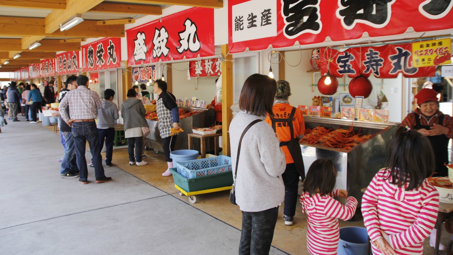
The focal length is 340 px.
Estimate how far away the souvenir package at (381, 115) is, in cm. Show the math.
Edges: (372, 116), (388, 116)
Real size ≈ 24.3 cm
Size in the image = 388 − 372 = 16 px
Distance from the camera = focal length × real size ÷ size in the image = 340 × 24.3 ÷ 16 = 516.4 cm
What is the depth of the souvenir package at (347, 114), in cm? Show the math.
Edges: (340, 113), (354, 113)
Real size ≈ 23.5 cm
Size in the image = 354 − 340 = 14 px
Distance from the camera = focal length × real size ÷ size in the image = 340 × 23.5 ÷ 14 = 570.7 cm
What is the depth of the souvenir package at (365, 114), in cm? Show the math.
Edges: (359, 114), (372, 114)
Real size ≈ 22.0 cm
Size in the image = 372 − 359 = 13 px
Distance from the camera = focal length × real size ÷ size in the image = 340 × 22.0 ÷ 13 = 575.4 cm
